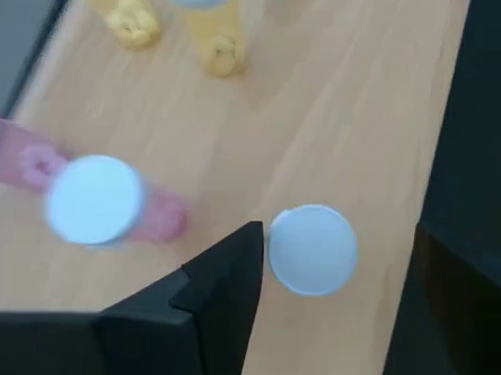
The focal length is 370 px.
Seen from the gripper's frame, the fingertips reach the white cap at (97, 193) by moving 7 cm to the left, 2 cm up and 0 cm forward.
